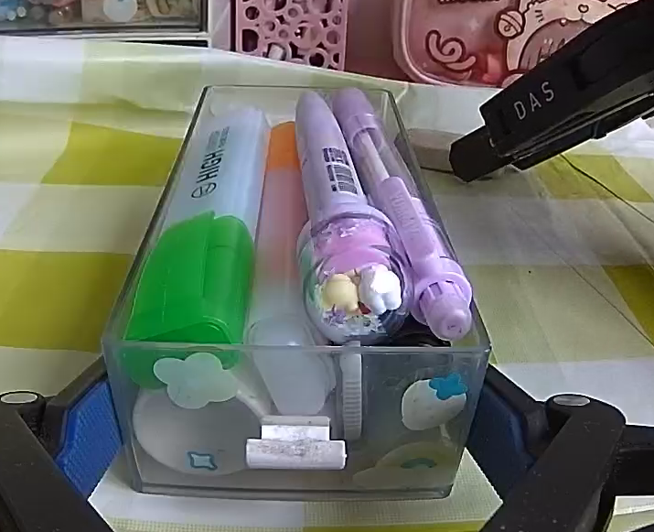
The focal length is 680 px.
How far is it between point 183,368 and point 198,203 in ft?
0.161

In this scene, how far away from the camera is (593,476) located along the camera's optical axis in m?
0.079

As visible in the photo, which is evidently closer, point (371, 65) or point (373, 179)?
point (373, 179)

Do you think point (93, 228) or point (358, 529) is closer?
point (358, 529)

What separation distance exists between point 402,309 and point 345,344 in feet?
0.041

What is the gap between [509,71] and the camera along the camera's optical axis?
15.01 inches

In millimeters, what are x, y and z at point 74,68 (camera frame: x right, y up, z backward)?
(-111, 86, -278)

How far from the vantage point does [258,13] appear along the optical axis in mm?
390

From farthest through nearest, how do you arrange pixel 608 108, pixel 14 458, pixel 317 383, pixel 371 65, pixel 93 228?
pixel 371 65, pixel 93 228, pixel 608 108, pixel 317 383, pixel 14 458

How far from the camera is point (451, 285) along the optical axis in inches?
4.96

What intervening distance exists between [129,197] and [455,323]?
0.581 ft

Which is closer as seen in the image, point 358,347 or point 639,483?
point 639,483

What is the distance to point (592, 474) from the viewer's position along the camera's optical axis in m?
0.079

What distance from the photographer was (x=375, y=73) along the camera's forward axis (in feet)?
1.346

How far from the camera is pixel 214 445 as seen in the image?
124mm

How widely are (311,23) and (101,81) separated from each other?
0.489 ft

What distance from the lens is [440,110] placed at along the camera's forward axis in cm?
34.4

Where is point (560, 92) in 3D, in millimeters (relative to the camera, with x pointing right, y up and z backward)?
(68, 49, -186)

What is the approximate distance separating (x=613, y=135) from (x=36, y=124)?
300mm

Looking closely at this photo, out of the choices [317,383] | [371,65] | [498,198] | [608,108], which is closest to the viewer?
[317,383]

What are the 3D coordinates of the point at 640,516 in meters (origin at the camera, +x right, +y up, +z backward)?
(0.068, -0.056, -0.131)

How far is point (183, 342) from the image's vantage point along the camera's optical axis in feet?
0.383

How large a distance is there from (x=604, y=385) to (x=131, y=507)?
0.128 metres
